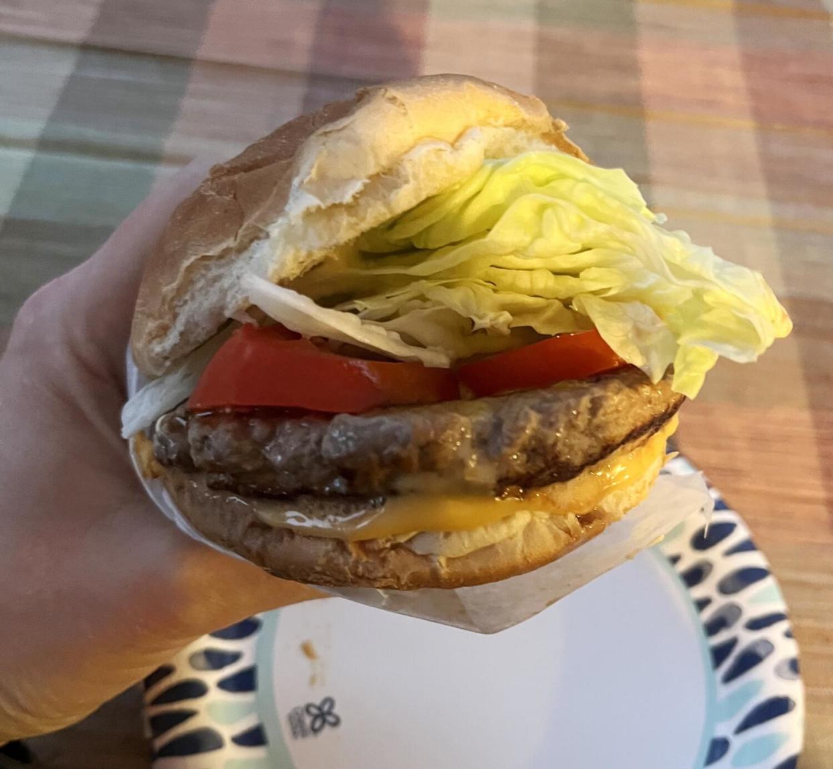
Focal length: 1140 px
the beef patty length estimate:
9.5 centimeters
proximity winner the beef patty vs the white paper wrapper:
the beef patty
